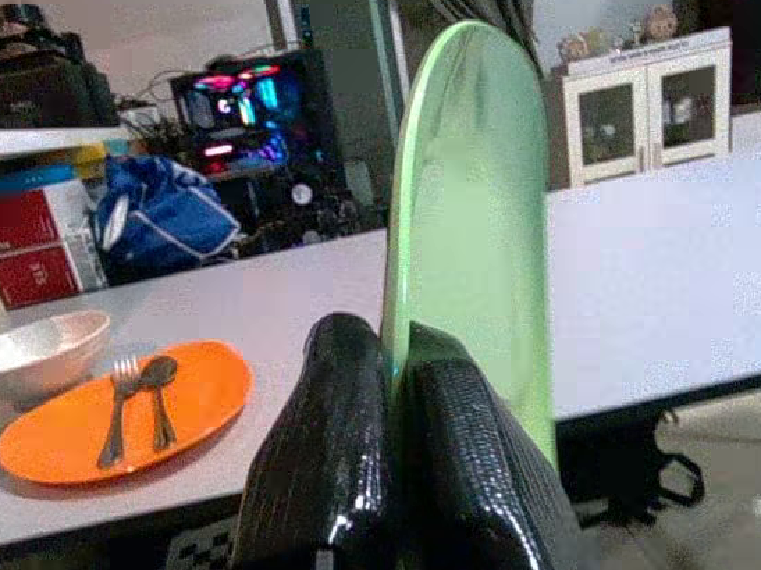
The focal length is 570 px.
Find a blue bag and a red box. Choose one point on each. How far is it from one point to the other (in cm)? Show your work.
Blue bag: pixel (159, 217), depth: about 110.3 cm
Red box: pixel (25, 259), depth: about 103.5 cm
Difference across the image: about 24.0 cm
Depth difference = 110.3 - 103.5 = 6.8 cm
Total distance = sqrt(difference across the image^2 + depth difference^2) = sqrt(24.0^2 + 6.8^2) = 24.9 cm
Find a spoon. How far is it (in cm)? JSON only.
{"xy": [160, 371], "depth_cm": 56.2}
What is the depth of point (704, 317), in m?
0.469
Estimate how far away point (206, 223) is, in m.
1.124
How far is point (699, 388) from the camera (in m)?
0.381
